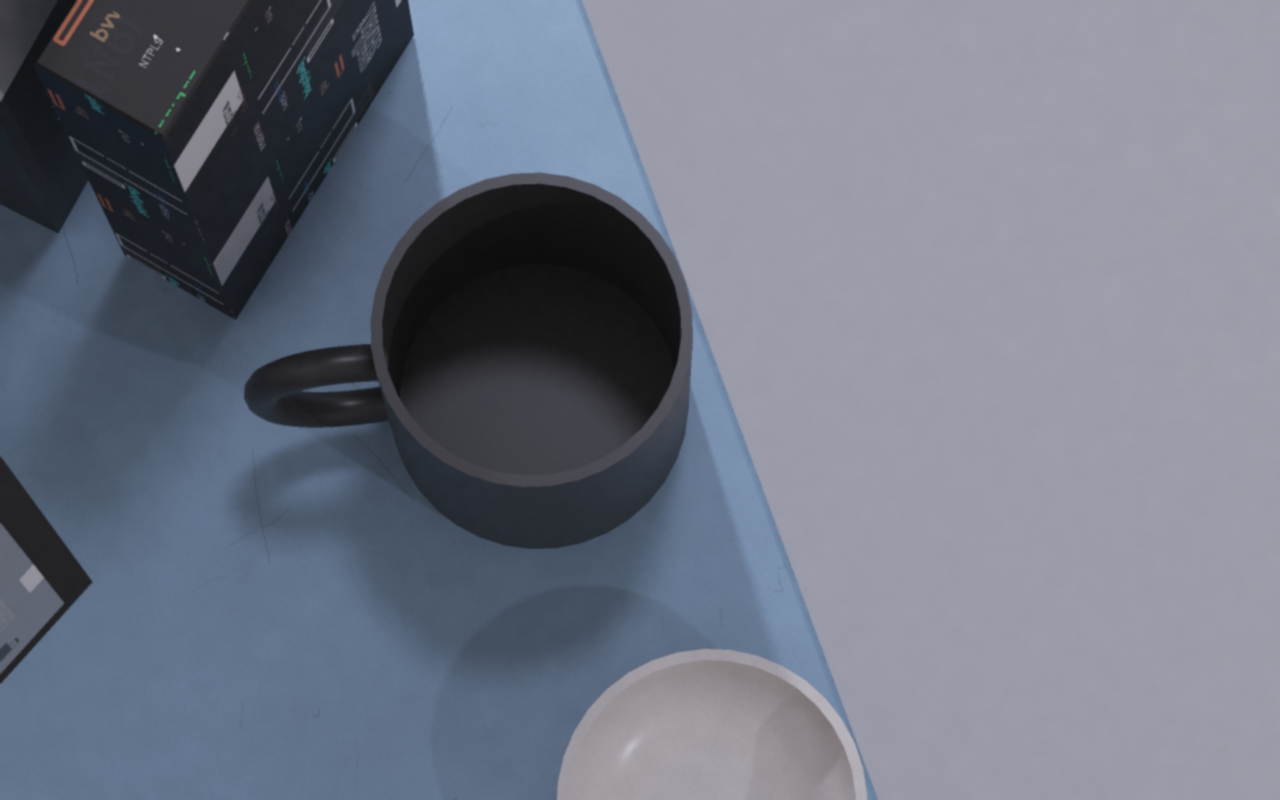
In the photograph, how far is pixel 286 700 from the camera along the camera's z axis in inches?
46.46

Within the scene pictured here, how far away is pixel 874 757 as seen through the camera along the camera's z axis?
6.680ft

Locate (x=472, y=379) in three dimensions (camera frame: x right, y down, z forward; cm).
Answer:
(-4.7, -0.6, 119.5)

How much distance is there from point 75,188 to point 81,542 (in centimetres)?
10.0

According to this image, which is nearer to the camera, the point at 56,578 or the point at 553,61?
the point at 56,578

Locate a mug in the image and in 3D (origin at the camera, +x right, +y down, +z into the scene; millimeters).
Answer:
(516, 361), at (-34, -11, 1196)

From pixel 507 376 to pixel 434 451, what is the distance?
9.7 cm

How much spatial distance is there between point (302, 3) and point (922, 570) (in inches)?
40.23

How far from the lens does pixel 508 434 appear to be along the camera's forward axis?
119.2cm

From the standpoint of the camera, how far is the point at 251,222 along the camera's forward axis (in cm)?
115.3

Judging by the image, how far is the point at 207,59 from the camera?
102.1 cm

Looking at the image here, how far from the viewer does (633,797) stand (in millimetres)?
1171

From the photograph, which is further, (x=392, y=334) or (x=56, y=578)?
(x=392, y=334)

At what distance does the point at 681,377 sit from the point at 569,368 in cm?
9.5

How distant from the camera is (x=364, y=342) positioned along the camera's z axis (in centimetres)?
120.1

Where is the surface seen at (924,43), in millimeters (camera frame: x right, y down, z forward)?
(140, -176, 2110)

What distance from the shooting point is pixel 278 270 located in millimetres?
1206

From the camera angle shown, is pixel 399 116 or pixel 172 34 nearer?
pixel 172 34
